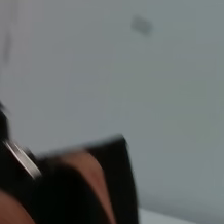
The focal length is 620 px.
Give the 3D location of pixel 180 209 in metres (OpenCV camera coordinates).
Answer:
(0.102, 0.145, 0.930)

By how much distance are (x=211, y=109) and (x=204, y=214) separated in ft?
0.513

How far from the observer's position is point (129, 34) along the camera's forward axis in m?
0.916

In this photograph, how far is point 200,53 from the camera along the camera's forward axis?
2.919 feet

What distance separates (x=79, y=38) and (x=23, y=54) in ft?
0.305

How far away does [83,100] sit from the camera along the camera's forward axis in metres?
0.949

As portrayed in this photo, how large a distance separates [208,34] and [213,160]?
183 mm

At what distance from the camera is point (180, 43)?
897 millimetres

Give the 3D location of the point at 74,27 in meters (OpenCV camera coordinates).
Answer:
(-0.056, -0.127, 0.937)

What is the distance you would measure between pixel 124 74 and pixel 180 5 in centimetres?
12.9

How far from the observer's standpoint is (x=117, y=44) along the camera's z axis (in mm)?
923

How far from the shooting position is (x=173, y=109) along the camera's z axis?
91.2 centimetres

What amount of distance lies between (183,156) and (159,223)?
12.6 centimetres

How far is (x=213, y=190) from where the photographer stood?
0.911m

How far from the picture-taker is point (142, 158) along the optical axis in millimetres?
936

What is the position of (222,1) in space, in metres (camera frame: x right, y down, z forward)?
(0.154, -0.155, 0.872)

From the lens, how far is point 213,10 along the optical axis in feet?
2.878
